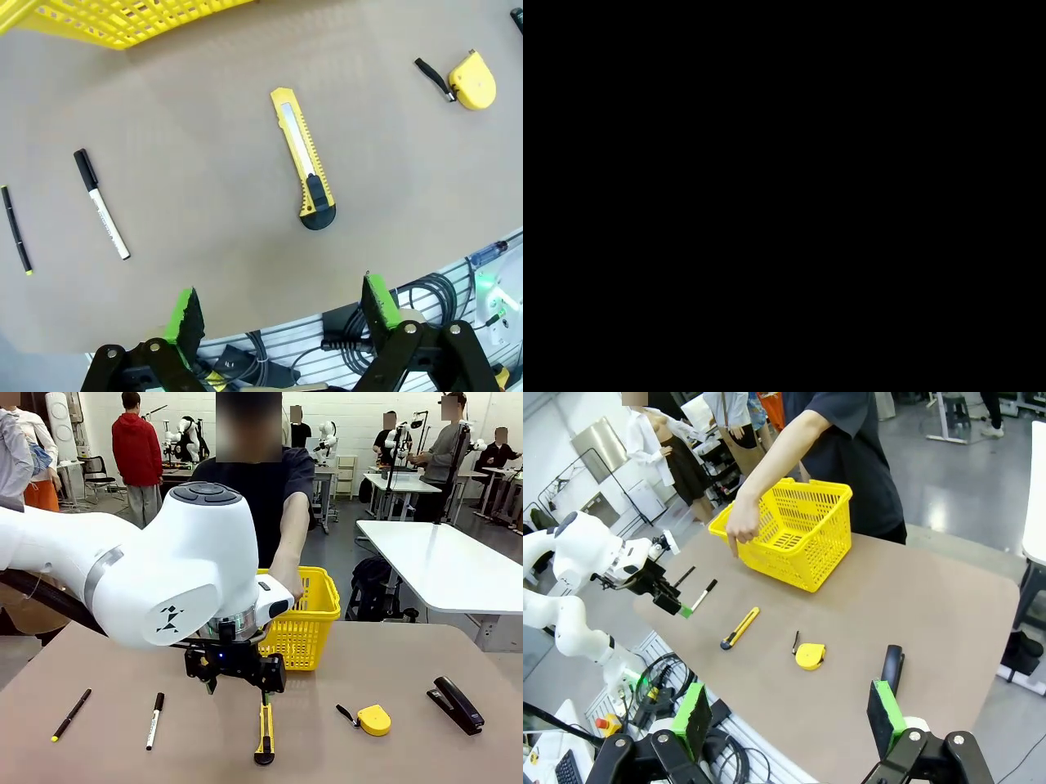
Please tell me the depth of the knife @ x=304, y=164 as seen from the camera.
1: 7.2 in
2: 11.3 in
2
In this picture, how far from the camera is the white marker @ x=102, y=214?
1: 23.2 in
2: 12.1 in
2
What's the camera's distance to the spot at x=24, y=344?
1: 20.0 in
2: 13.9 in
2
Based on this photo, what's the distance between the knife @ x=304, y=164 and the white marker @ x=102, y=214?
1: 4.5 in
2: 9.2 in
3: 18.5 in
2
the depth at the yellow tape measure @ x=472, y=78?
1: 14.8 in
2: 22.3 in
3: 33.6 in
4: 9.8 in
4
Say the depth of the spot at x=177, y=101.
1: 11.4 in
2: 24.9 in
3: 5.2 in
1
